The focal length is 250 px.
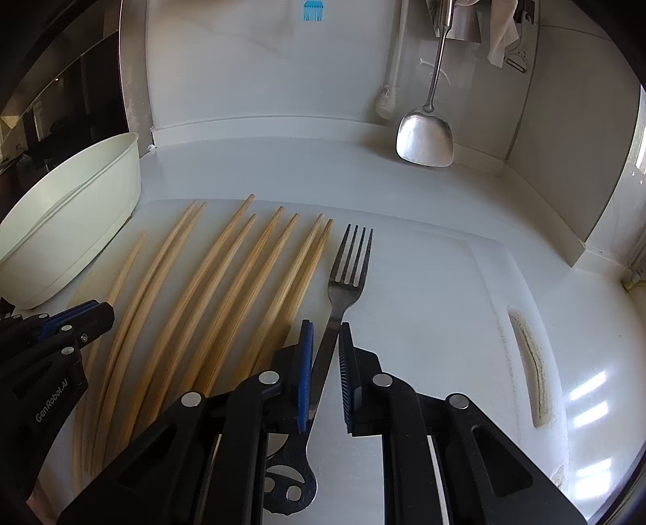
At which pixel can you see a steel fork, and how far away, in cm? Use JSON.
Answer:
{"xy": [346, 293], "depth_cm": 15.0}

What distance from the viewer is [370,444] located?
0.094 metres

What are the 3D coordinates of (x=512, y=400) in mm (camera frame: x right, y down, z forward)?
(116, 77, 106)

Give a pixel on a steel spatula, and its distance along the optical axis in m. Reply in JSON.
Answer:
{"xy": [424, 139], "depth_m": 0.310}

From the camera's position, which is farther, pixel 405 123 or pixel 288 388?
pixel 405 123

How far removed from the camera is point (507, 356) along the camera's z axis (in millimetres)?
126

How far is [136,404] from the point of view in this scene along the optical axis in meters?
0.086

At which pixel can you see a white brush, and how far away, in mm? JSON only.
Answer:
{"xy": [388, 101], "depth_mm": 327}

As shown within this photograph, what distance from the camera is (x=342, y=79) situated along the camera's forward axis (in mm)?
319

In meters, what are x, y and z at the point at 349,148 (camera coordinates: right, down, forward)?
(0.039, -0.205, 0.362)

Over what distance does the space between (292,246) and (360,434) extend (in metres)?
0.132

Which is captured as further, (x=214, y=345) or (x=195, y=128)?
(x=195, y=128)

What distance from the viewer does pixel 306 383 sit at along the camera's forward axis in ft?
0.258

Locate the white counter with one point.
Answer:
(586, 364)

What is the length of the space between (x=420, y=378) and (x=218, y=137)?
0.483 metres

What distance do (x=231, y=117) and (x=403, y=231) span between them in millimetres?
386

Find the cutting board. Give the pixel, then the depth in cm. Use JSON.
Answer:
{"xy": [444, 303], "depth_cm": 15.3}

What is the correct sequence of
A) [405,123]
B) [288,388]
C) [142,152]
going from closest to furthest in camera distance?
[288,388]
[405,123]
[142,152]

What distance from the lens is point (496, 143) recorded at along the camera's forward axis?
35.8cm

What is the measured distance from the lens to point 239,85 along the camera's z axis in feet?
1.057

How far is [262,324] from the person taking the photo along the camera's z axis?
0.412ft

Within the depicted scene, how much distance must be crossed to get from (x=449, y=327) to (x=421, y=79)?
40.5cm

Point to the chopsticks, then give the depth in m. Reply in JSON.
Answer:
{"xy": [231, 293], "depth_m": 0.137}
